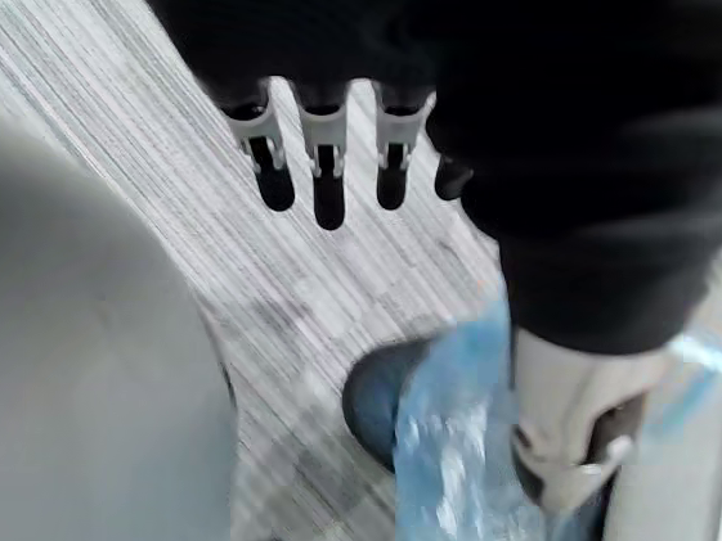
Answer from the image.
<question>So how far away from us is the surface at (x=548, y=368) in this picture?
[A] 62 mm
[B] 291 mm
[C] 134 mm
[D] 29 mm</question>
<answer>A</answer>
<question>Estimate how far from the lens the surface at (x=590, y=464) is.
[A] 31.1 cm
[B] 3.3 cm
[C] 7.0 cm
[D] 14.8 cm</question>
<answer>C</answer>
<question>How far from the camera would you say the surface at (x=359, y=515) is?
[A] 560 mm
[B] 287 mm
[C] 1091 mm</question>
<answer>A</answer>
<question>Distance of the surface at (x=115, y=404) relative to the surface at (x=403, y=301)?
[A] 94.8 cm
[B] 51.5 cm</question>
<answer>B</answer>
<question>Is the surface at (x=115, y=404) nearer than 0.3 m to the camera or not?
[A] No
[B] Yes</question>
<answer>B</answer>
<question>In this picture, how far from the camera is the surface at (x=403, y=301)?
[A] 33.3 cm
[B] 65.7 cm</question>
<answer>B</answer>
